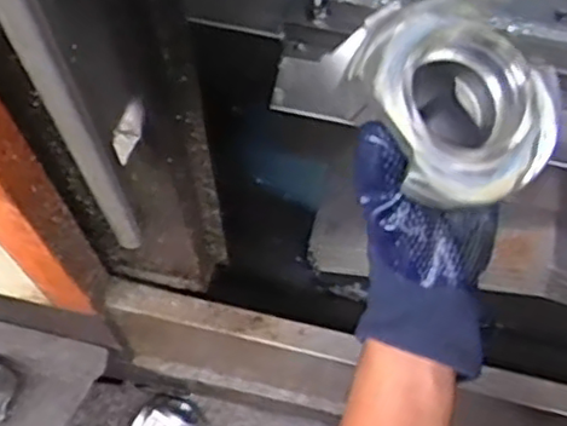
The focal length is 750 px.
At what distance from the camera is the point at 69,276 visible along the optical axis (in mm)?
828

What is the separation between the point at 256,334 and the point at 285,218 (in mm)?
331

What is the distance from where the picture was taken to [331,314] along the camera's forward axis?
4.180 ft

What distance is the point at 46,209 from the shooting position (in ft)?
2.395

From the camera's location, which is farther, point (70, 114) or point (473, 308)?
point (70, 114)

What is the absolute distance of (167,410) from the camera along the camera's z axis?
50.81 inches

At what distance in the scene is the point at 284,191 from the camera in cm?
123.0

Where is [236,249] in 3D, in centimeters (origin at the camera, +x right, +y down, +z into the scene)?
(-8.0, 6.2, 127.2)

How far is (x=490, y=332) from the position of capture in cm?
115.7

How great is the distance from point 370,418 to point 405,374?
0.032 metres

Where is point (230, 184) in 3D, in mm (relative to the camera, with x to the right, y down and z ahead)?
(-87, -46, 1228)

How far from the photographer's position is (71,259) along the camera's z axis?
2.678ft

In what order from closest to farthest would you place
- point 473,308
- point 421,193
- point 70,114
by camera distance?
point 421,193
point 473,308
point 70,114

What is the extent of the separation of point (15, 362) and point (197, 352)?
0.265 m

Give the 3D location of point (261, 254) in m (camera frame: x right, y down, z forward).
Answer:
(-0.037, 0.071, 1.276)

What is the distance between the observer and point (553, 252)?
1007mm

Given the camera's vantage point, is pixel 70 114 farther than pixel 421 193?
Yes

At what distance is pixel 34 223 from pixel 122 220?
0.116 m

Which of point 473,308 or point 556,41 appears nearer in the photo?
point 473,308

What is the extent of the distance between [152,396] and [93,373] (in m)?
0.321

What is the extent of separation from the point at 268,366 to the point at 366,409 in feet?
2.342

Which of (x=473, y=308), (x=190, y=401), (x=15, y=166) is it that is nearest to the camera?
(x=473, y=308)

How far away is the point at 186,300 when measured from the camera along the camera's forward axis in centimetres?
95.7
